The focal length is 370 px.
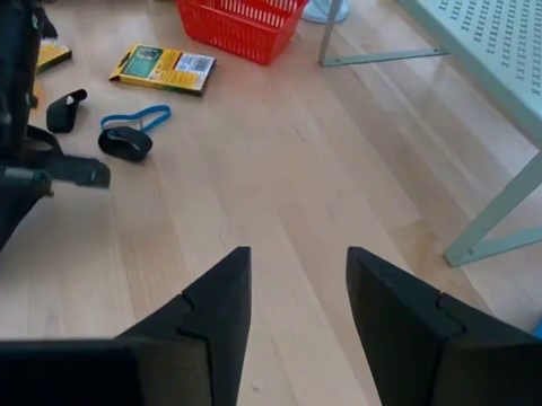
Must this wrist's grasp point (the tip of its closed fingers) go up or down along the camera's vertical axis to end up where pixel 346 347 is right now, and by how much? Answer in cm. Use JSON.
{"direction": "down", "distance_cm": 9.4}

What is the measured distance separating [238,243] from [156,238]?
0.071 m

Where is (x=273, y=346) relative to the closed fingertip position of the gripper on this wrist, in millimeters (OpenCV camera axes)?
(-8, 91, 167)

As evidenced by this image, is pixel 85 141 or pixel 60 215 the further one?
pixel 85 141

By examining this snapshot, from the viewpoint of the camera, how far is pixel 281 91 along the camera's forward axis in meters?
0.456

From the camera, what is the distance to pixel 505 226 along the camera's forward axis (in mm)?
374

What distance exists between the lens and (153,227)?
32.4cm

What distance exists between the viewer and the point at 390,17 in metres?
0.606

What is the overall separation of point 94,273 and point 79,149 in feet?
0.462

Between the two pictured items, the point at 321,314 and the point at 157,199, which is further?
the point at 157,199

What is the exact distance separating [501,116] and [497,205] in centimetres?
27.2

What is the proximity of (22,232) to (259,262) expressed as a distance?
0.201 m

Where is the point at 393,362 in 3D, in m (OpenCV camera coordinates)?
(0.026, 0.034, 0.077)

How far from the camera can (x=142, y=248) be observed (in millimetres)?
310

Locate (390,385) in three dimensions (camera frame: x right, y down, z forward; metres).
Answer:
(0.026, 0.039, 0.079)

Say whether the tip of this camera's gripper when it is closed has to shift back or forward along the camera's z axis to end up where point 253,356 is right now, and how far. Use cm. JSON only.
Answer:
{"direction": "forward", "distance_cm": 16.1}

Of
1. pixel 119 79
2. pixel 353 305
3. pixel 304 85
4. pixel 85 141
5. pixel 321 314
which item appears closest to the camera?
pixel 353 305

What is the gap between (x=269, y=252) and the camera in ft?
1.061

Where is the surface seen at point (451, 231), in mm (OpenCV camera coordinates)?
(178, 28, 361)

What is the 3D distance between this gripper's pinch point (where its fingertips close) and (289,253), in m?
0.218

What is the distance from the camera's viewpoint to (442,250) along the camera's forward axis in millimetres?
346

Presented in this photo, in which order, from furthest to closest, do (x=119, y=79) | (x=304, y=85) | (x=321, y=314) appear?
1. (x=304, y=85)
2. (x=119, y=79)
3. (x=321, y=314)

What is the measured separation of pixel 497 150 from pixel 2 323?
20.59 inches

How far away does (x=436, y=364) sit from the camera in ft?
0.202

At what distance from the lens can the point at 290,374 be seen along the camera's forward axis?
0.266 m

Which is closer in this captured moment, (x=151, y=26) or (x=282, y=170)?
(x=282, y=170)

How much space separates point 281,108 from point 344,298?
0.780 feet
